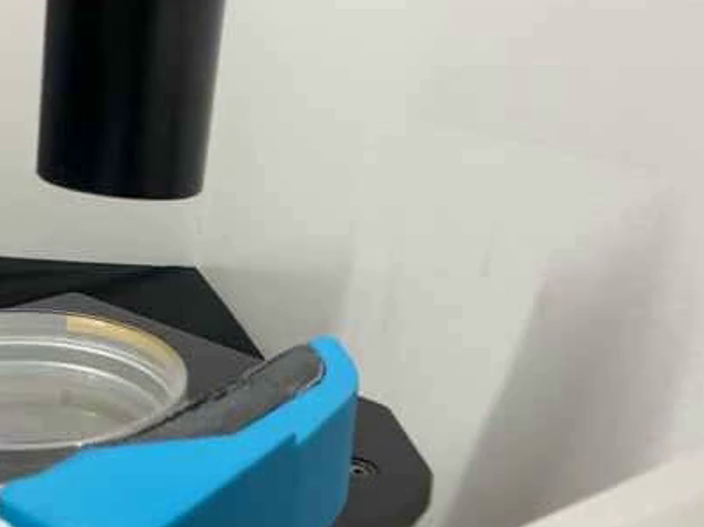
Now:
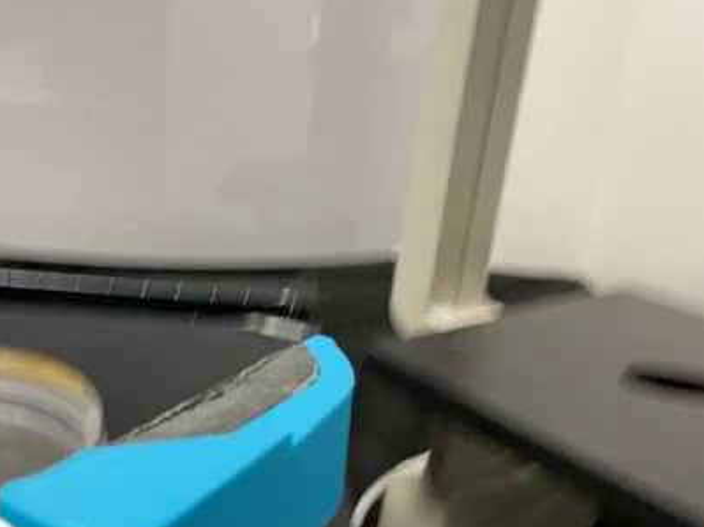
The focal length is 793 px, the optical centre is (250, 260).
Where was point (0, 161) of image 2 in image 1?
out of view
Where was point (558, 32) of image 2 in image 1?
hidden
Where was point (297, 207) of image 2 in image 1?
out of view
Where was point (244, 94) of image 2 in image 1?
out of view
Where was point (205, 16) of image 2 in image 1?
out of view
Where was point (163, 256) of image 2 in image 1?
out of view
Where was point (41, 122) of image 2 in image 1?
out of view
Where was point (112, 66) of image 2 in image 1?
out of view
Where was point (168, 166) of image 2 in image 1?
out of view
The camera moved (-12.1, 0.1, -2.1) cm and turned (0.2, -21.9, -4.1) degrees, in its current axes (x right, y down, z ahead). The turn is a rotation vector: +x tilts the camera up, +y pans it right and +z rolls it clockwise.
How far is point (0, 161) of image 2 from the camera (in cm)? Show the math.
In image 1: out of view, so can't triangulate
Estimated depth ≈ 38.4 cm
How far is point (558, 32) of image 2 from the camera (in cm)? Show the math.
In image 1: hidden, so can't triangulate
Estimated depth ≈ 76.3 cm
